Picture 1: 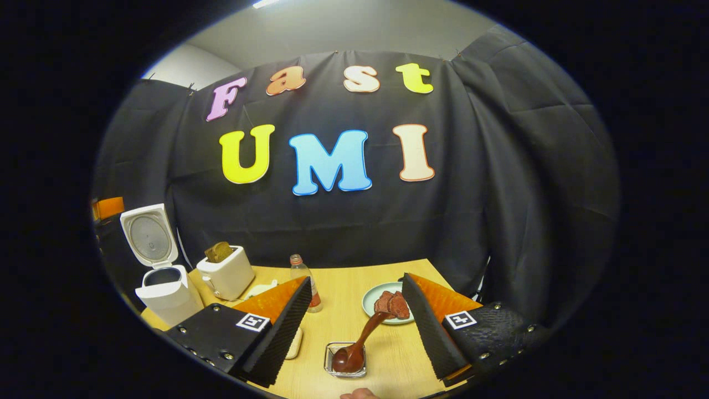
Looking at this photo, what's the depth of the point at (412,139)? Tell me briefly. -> It's roughly 74.1cm from the lens.
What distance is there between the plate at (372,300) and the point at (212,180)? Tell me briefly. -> 94.9cm
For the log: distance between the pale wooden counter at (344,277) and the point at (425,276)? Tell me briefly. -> Around 30.8cm.
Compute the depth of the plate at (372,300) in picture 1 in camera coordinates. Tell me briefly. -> Depth: 46.1cm.
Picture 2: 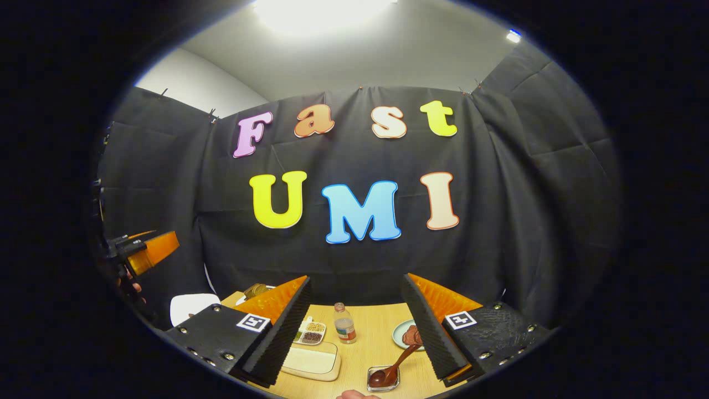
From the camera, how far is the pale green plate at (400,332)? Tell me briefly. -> The depth is 45.2cm.
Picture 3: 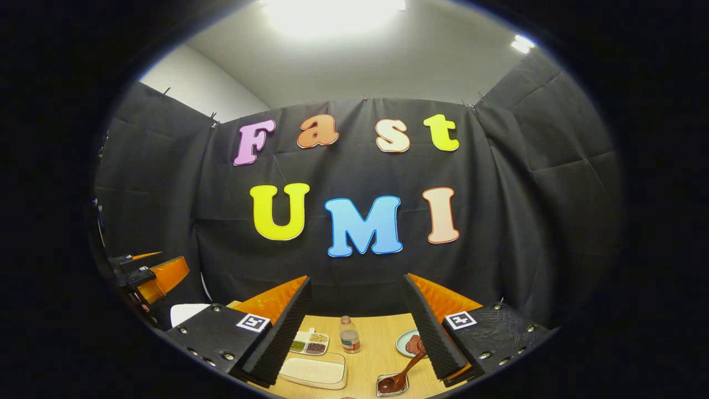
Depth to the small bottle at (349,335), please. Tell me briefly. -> Somewhere near 39.2cm.
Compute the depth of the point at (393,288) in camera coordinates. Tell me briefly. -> I'd estimate 74.5cm.
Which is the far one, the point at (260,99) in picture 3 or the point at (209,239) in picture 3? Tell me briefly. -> I'd go with the point at (260,99) in picture 3.
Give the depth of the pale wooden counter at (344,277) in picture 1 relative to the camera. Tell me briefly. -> Its depth is about 62.3cm.
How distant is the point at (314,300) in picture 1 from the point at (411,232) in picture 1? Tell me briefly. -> 53.8cm
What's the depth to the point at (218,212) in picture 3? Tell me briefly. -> Close to 77.2cm.
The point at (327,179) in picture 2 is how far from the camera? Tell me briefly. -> Roughly 82.8cm.
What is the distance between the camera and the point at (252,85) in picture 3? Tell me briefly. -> It's roughly 151.4cm from the lens.
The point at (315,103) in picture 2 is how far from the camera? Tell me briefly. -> Its depth is about 89.3cm.
